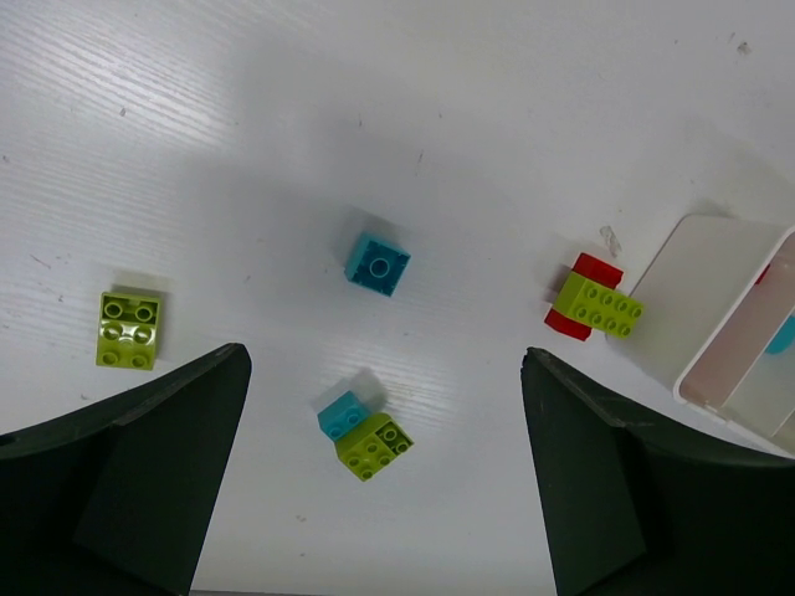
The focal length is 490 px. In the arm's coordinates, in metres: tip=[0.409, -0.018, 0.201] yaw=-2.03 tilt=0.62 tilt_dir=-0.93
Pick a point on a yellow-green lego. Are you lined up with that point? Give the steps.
Yellow-green lego: pixel (377, 441)
Spot straight below the gripper: (302, 237)
Gap right in the image ≈ 0.039 m
Gap up in the image ≈ -0.142 m
Image right, in the arm's axes = (cos(yaw), sin(yaw)) = (cos(-2.03), sin(-2.03)) = (-0.443, -0.896)
Image up, in the arm's axes = (-sin(yaw), cos(yaw)) = (0.896, -0.443)
Move = gap right × image right + gap up × image up = 0.039 × (-0.443, -0.896) + (-0.142) × (0.896, -0.443) = (-0.145, 0.028) m
New position = tip + move = (0.409, -0.018) + (-0.145, 0.028) = (0.264, 0.010) m
Distance to move = √((-0.145)² + 0.028²) = 0.148 m
Lined up (within 0.02 m)? 0.148 ≥ 0.02, so no
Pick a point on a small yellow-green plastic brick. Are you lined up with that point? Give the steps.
Small yellow-green plastic brick: pixel (589, 303)
Spot straight below the gripper: (302, 237)
Gap right in the image ≈ 0.199 m
Gap up in the image ≈ -0.052 m
Image right, in the arm's axes = (cos(yaw), sin(yaw)) = (cos(-2.03), sin(-2.03)) = (-0.443, -0.896)
Image up, in the arm's axes = (-sin(yaw), cos(yaw)) = (0.896, -0.443)
Move = gap right × image right + gap up × image up = 0.199 × (-0.443, -0.896) + (-0.052) × (0.896, -0.443) = (-0.135, -0.155) m
New position = tip + move = (0.409, -0.018) + (-0.135, -0.155) = (0.274, -0.173) m
Distance to move = √((-0.135)² + (-0.155)²) = 0.206 m
Lined up (within 0.02 m)? 0.206 ≥ 0.02, so no
